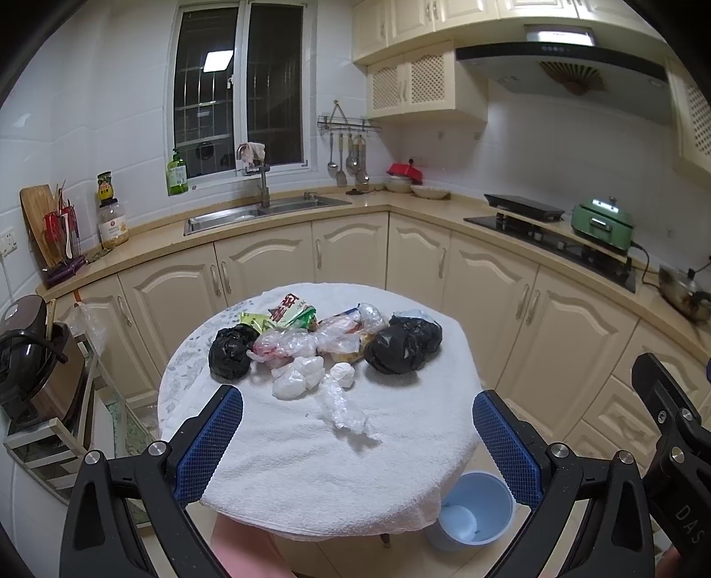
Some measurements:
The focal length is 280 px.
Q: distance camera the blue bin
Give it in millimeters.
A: 706 millimetres
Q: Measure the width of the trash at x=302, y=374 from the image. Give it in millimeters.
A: 51 millimetres
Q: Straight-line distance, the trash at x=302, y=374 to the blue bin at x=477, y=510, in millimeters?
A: 818 millimetres
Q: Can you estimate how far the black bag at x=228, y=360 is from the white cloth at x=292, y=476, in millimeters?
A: 227 millimetres
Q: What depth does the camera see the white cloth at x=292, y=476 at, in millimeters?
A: 278 millimetres
